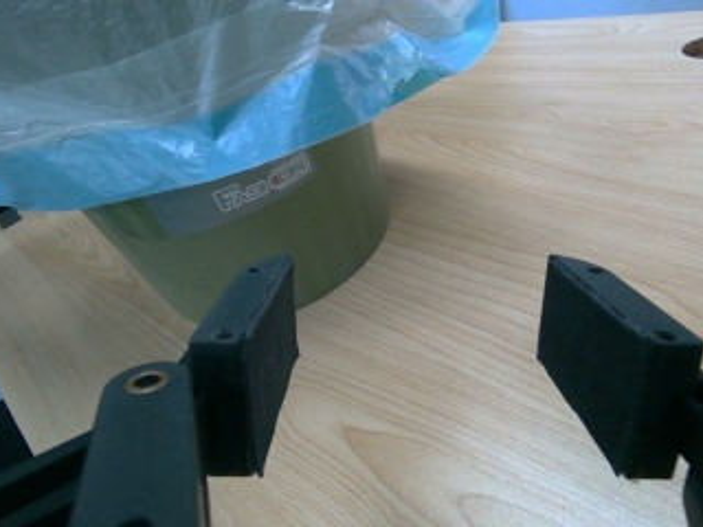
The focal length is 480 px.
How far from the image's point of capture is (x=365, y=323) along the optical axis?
252 mm

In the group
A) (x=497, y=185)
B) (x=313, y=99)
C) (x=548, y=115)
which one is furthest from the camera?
(x=548, y=115)

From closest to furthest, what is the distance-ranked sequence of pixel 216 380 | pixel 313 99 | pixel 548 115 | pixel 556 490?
pixel 216 380
pixel 556 490
pixel 313 99
pixel 548 115

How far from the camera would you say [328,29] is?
0.19 m

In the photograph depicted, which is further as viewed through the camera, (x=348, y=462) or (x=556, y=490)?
(x=348, y=462)

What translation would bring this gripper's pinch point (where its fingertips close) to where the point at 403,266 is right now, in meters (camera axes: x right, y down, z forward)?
(0.015, -0.004, 0.165)

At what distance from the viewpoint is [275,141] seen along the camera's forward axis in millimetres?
188

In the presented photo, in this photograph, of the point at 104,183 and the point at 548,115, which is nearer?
the point at 104,183

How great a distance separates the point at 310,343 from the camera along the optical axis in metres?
0.25

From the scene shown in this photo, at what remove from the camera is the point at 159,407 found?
6.3 centimetres

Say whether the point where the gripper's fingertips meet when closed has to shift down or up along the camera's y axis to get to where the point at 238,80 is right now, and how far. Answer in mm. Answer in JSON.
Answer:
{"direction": "up", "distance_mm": 77}

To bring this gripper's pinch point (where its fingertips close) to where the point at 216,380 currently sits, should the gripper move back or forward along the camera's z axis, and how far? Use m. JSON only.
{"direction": "back", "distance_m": 0.039}

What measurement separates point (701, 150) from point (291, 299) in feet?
0.95

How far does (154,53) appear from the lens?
0.598ft

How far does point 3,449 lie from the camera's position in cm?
34.4

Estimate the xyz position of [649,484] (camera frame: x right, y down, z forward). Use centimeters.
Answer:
(10.1, 7.5, 15.5)

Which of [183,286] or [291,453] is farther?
[183,286]

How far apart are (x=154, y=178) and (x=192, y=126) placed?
0.03 meters

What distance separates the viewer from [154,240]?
0.23 meters

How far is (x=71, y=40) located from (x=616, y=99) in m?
0.35

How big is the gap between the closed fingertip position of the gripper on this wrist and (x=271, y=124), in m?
0.11

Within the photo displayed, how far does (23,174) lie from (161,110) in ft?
0.21

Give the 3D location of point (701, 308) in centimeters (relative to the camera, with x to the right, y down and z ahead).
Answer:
(15.1, 1.9, 19.6)

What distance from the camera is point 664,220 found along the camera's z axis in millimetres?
240

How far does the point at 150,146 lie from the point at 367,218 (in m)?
0.13

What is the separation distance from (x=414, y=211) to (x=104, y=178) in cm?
18.6

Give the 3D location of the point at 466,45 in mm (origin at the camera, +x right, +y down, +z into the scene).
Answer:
(55, -104, 223)
